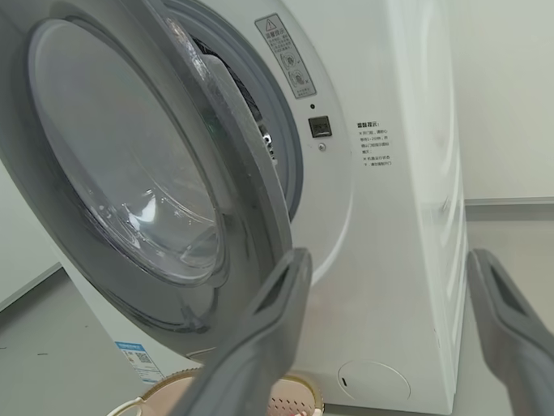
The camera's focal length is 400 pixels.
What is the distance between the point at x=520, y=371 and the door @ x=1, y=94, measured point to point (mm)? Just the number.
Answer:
539
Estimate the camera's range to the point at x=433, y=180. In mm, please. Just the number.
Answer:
419
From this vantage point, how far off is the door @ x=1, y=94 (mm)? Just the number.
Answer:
472
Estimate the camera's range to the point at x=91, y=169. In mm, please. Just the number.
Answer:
541
